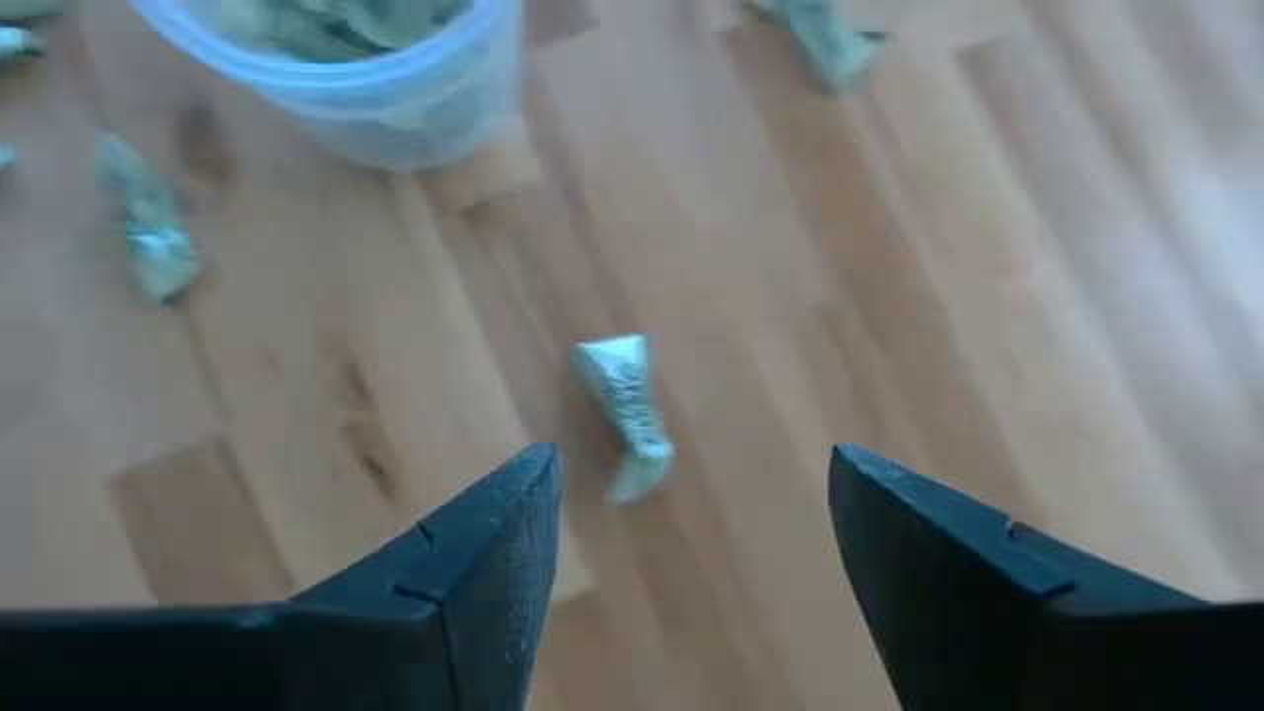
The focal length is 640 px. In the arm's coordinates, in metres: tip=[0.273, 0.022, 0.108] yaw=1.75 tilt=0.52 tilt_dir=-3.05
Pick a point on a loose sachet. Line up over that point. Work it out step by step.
Loose sachet: at (625, 411)
Going straight down, the gripper lands at: (654, 463)
Offset right in the image ≈ -0.011 m
Offset up in the image ≈ 0.018 m
Image right, in the arm's axes = (cos(yaw), sin(yaw)) = (cos(1.75), sin(1.75)) = (-0.178, 0.984)
Image up, in the arm's axes = (-sin(yaw), cos(yaw)) = (-0.984, -0.178)
Move = offset right × image right + offset up × image up = -0.011 × (-0.178, 0.984) + 0.018 × (-0.984, -0.178) = (-0.016, -0.014) m
Target = tip + move = (0.273, 0.022) + (-0.016, -0.014) = (0.257, 0.008) m
Length of the move = √((-0.016)² + (-0.014)²) = 0.021 m
Lined up before moving (within 0.02 m)? 0.021 ≥ 0.02, so no
